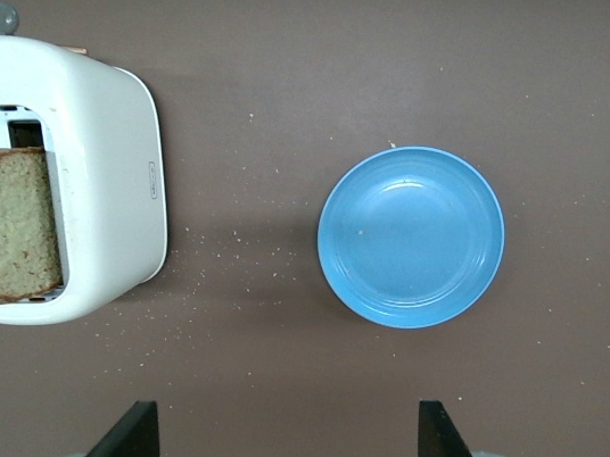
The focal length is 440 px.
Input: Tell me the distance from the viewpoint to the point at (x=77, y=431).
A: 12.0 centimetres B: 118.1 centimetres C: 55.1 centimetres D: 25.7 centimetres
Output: C
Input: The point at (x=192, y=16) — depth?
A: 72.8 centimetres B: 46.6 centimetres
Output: B
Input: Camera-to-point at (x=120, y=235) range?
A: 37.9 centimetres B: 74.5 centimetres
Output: A
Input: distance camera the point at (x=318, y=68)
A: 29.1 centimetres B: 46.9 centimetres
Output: B
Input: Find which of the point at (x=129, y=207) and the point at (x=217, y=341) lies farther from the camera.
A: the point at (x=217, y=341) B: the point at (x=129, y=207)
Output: A
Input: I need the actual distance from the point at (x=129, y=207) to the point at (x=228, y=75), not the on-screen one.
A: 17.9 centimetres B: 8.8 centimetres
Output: A
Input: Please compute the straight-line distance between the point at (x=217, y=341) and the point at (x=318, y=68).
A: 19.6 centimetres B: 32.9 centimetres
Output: B
